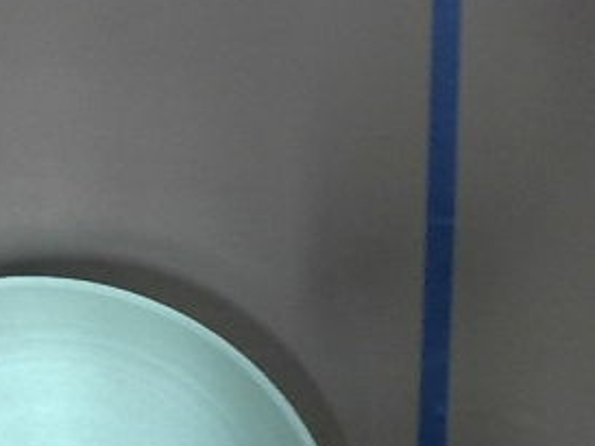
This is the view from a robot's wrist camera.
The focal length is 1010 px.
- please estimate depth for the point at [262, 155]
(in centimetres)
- That's 34.2 cm.
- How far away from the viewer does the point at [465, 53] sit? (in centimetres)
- Depth: 34.2 cm.
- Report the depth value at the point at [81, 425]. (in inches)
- 13.4 in, roughly.
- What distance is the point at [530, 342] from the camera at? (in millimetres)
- 345 mm or so.
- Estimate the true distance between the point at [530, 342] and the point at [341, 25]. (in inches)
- I get 5.0 in.
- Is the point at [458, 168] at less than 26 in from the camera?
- Yes.
